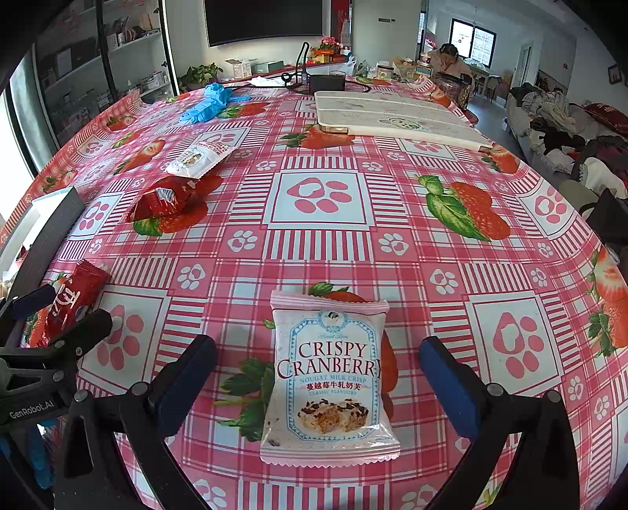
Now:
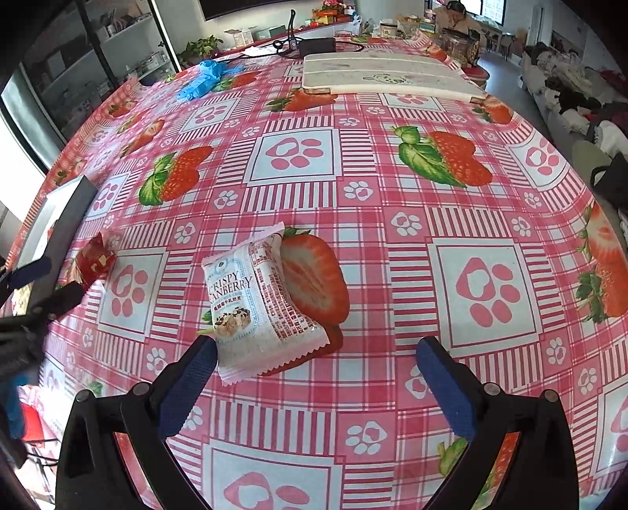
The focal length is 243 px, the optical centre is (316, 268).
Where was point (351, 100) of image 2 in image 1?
[369, 143]
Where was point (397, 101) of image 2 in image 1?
[414, 148]
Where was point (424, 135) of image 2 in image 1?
[446, 186]
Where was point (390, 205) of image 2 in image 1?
[427, 261]
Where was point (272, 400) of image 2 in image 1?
[317, 478]
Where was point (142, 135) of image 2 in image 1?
[139, 153]
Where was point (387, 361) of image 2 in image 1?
[437, 425]
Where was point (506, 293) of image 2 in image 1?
[533, 343]
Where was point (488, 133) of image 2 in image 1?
[500, 184]
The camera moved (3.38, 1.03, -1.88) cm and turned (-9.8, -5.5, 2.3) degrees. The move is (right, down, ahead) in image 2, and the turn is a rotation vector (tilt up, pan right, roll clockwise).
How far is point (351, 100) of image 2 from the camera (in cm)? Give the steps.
In image 1: (369, 143)
Lens distortion: too large to triangulate
Depth: about 22.1 cm
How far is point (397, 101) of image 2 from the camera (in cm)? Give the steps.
In image 1: (414, 148)
Lens distortion: too large to triangulate
Depth: about 21.5 cm
